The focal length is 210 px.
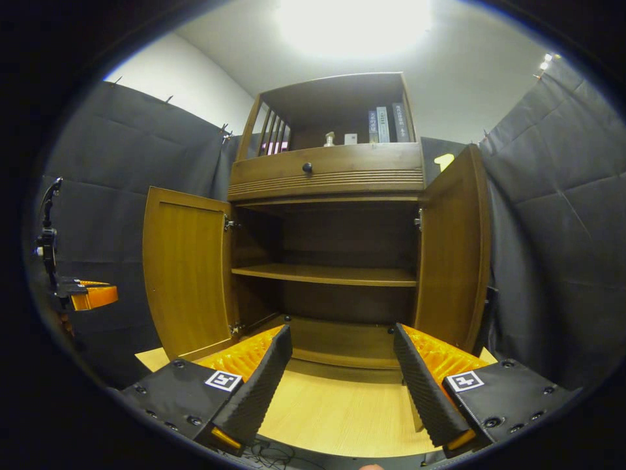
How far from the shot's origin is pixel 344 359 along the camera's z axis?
52.7cm

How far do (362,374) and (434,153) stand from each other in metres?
1.474

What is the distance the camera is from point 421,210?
1.356 feet

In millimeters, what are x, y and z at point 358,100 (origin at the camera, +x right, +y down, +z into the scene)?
(154, -607, 660)

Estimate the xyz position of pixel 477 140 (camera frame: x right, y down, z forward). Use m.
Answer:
(1.139, -0.798, 1.011)

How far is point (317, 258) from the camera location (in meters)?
0.910

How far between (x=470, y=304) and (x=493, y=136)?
1.293 m

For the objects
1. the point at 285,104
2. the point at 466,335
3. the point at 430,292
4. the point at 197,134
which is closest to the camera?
the point at 466,335

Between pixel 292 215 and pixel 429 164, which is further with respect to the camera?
pixel 429 164

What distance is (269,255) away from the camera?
0.850 m

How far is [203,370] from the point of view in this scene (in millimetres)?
68

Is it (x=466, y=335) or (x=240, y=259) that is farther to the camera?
(x=240, y=259)

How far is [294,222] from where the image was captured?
936 mm

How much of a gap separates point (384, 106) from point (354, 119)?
0.592 feet

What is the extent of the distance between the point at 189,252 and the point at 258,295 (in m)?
0.378

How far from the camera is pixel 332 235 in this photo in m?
0.883

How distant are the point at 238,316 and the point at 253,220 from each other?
0.388 metres

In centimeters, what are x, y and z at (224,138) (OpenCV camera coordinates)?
(-66.6, -77.9, 127.8)

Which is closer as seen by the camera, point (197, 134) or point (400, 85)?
point (400, 85)

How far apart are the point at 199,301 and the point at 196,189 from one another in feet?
2.971

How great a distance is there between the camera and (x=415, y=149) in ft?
1.425

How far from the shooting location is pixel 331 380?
510 mm

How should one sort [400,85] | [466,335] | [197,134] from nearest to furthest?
1. [466,335]
2. [400,85]
3. [197,134]
